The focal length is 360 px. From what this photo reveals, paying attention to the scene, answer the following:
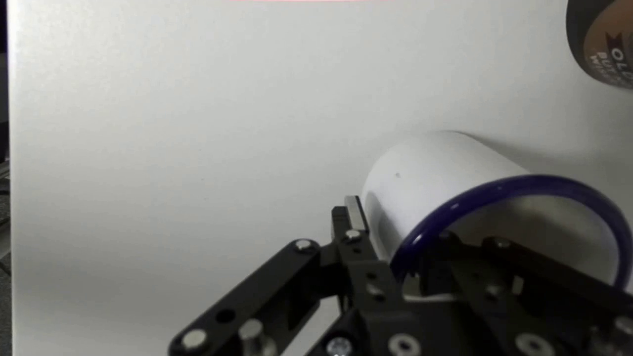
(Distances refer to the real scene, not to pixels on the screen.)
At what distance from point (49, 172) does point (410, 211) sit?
18.2 centimetres

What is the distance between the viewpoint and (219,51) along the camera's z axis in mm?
167

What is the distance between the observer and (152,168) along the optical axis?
0.618ft

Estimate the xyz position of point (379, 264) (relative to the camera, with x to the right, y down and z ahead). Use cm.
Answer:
(1.8, 2.5, 10.4)

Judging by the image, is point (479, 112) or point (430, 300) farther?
point (479, 112)

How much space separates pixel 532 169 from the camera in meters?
0.198

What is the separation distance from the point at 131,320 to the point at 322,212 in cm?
14.2

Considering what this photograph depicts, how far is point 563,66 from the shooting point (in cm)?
17.7

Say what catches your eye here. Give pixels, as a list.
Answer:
- white mug (430,162)

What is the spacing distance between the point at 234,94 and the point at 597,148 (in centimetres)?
19.5

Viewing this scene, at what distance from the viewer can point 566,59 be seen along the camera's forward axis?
0.176 meters

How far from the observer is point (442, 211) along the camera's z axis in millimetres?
123

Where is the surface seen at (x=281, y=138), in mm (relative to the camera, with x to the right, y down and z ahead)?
(-18, -21, 185)

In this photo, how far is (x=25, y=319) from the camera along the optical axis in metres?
0.222

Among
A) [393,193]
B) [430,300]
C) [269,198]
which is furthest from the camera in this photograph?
[269,198]

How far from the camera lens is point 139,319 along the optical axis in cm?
22.7

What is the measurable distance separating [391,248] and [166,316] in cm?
16.2

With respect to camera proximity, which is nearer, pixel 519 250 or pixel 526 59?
pixel 519 250
